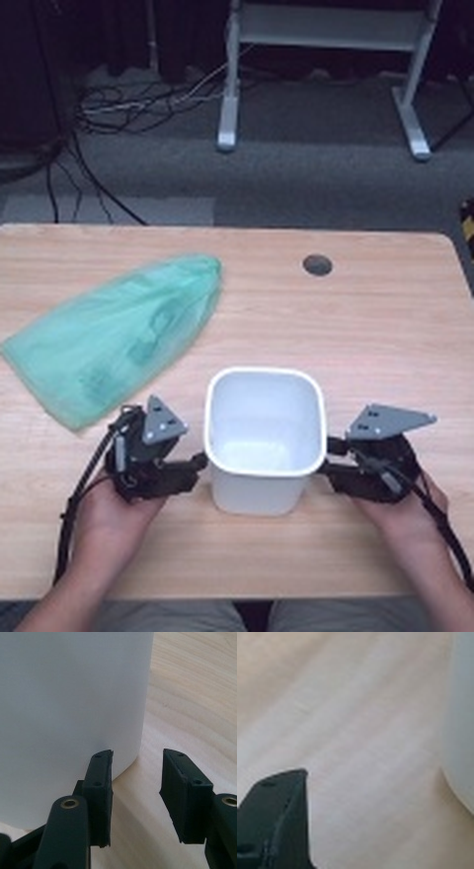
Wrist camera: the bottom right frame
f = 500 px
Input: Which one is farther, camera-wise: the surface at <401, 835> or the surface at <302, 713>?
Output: The surface at <302, 713>
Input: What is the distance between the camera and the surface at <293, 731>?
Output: 6.5in
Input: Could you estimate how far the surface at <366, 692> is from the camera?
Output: 6.9in
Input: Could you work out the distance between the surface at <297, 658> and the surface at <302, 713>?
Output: 1.0in
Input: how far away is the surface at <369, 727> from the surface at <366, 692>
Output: 0.6in
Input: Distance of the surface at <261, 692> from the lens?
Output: 6.9in
